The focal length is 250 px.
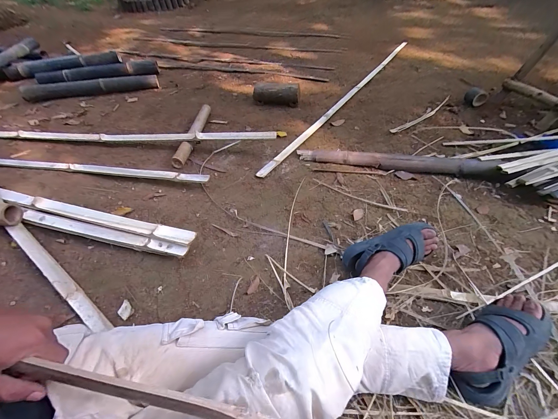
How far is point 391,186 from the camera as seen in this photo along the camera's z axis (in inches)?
41.51

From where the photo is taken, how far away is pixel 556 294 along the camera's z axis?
679 mm

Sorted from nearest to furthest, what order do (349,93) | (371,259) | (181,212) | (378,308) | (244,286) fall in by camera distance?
(378,308), (371,259), (244,286), (181,212), (349,93)

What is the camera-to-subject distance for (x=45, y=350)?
10.90 inches

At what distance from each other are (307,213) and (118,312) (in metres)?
0.665

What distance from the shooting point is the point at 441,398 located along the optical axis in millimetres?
509

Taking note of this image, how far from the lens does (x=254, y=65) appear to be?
7.015 feet

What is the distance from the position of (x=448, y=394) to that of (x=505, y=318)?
0.209 m

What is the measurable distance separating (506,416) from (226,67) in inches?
97.13

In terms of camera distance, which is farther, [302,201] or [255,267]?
[302,201]

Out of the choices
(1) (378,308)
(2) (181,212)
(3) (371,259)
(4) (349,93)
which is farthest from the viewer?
(4) (349,93)

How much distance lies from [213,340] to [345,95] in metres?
1.742

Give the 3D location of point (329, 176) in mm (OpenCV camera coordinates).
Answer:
(225, -147, 1118)

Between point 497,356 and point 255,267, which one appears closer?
point 497,356

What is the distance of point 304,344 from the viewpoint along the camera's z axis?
13.79 inches

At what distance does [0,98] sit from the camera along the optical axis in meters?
1.882

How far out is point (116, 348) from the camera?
1.261 ft

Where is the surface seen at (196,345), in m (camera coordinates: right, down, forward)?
(-0.136, 0.224, 0.412)

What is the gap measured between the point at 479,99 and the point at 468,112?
0.101 m

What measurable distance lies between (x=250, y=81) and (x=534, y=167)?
1.742 m

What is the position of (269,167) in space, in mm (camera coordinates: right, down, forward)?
(-42, -193, 1162)

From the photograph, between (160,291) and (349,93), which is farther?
(349,93)

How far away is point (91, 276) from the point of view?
2.509 ft
